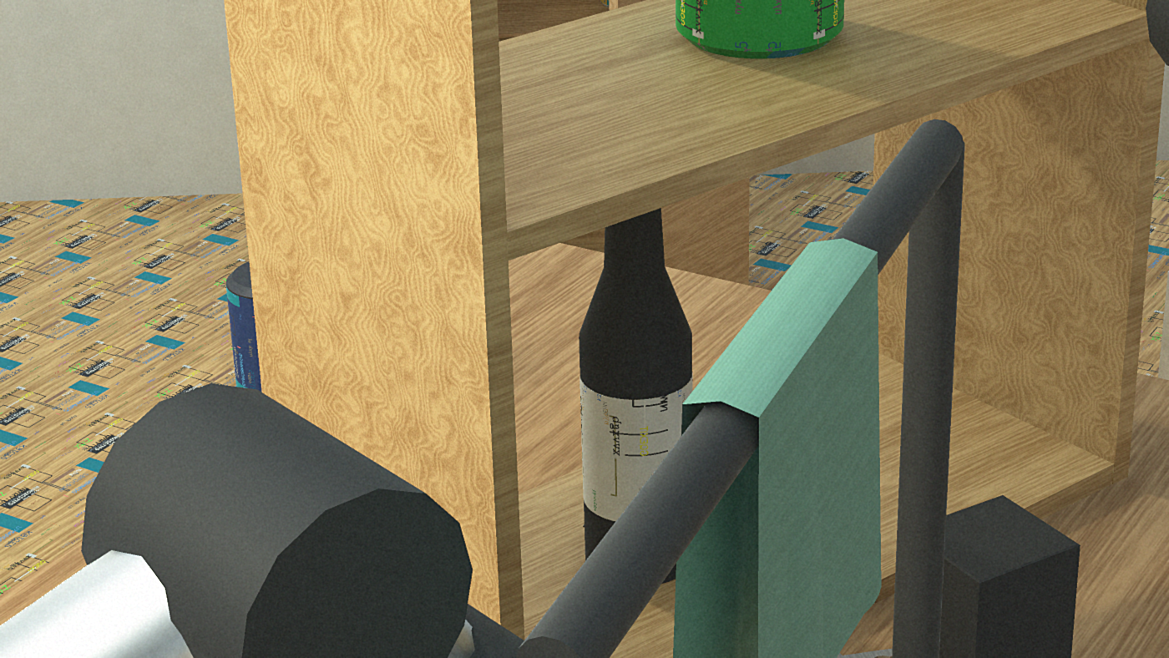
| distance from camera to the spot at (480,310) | 1.0 metres |
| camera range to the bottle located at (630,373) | 1.2 metres |
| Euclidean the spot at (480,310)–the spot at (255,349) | 0.4 metres |
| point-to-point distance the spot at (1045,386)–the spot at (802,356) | 0.7 metres |
